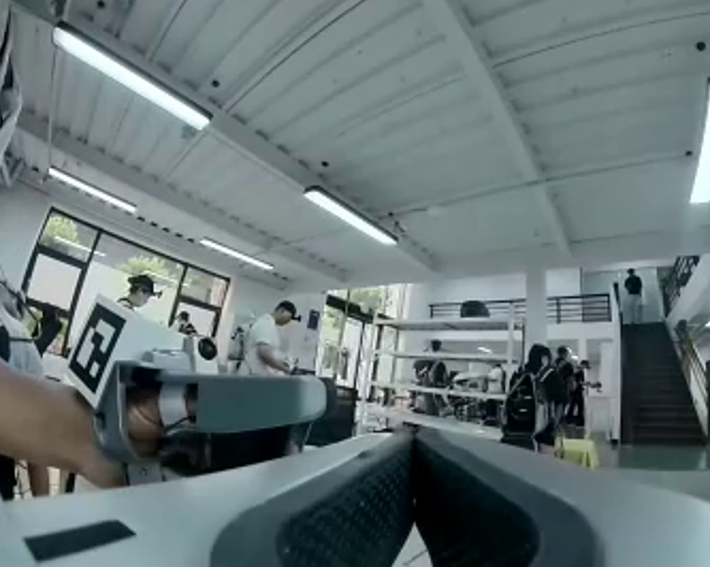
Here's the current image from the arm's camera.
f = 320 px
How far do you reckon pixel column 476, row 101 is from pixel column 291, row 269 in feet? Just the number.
13.6
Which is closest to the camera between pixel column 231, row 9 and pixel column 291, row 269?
pixel column 231, row 9
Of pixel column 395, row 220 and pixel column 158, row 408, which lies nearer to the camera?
pixel column 158, row 408
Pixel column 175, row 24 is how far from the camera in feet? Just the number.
5.6
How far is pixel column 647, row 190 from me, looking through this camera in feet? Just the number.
6.9
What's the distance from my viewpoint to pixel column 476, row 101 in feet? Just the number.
6.2
